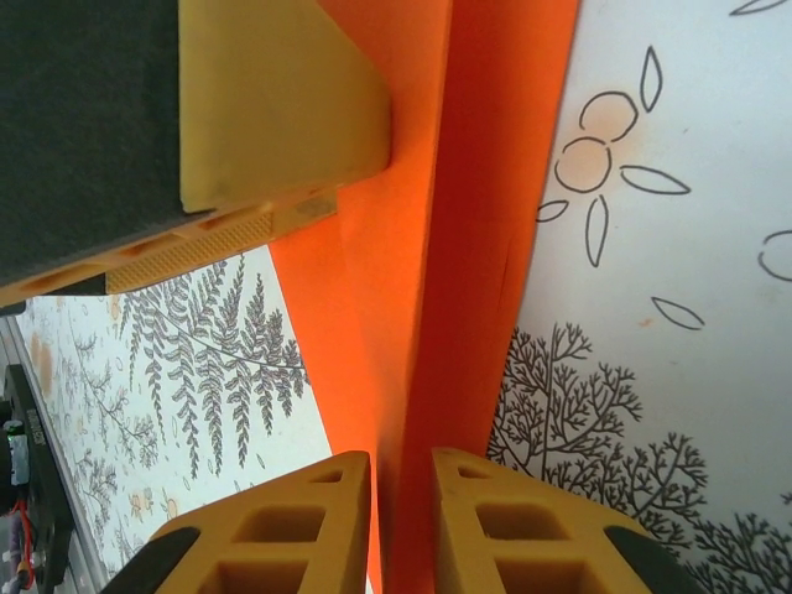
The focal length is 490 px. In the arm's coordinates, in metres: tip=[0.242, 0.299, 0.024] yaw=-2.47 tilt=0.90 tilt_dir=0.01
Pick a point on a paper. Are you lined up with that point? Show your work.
Paper: at (421, 248)
Going straight down, the gripper lands at: (400, 473)
Gap right in the image: about 0.012 m
Gap up in the image: about 0.042 m
Image right, in the arm's axes = (cos(yaw), sin(yaw)) = (cos(-2.47), sin(-2.47)) = (-0.783, -0.622)
Image up, in the arm's axes = (-sin(yaw), cos(yaw)) = (0.622, -0.783)
Move = gap right * image right + gap up * image up = 0.012 * (-0.783, -0.622) + 0.042 * (0.622, -0.783) = (0.017, -0.040) m
Goal = tip + move = (0.242, 0.299) + (0.017, -0.040) = (0.259, 0.259) m
Length of the move = sqrt(0.017^2 + (-0.040)^2) = 0.043 m
Lined up (within 0.02 m)? 0.043 >= 0.02, so no
